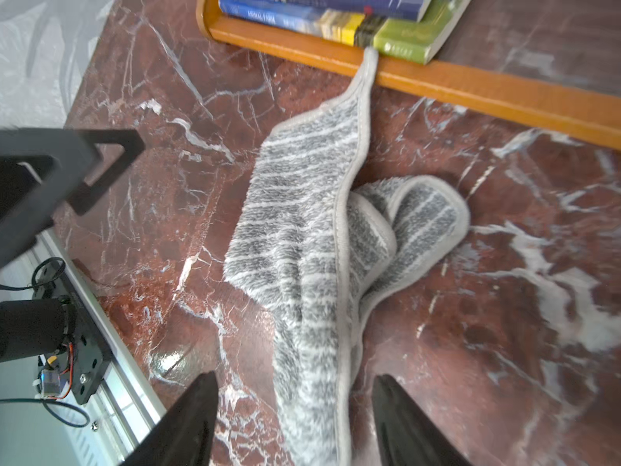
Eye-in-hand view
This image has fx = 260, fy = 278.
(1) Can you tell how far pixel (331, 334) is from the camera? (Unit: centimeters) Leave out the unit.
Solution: 14.8
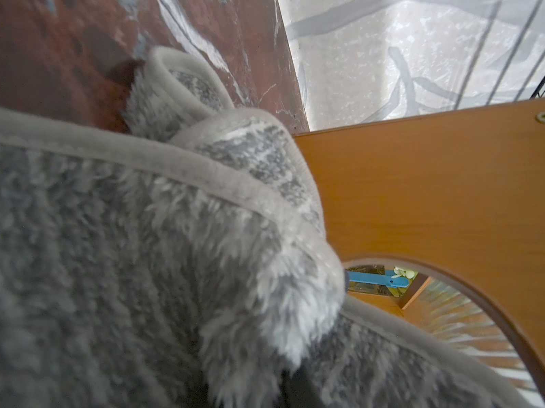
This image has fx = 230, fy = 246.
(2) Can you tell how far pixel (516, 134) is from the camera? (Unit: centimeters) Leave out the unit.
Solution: 13.3
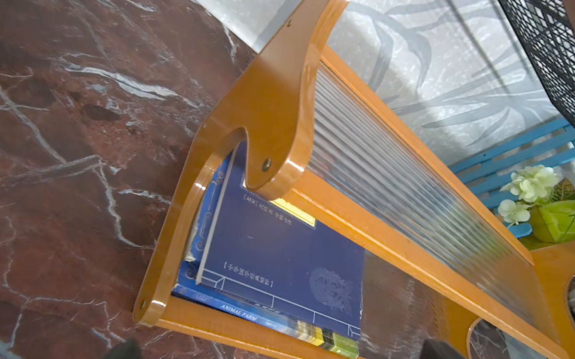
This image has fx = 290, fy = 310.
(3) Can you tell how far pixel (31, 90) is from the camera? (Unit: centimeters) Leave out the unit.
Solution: 22.5
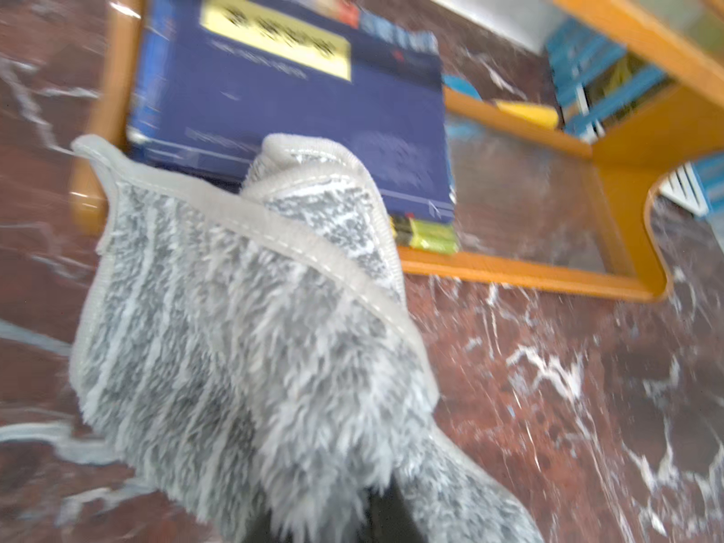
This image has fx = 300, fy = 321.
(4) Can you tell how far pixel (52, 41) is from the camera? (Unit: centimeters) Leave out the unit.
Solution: 17.4
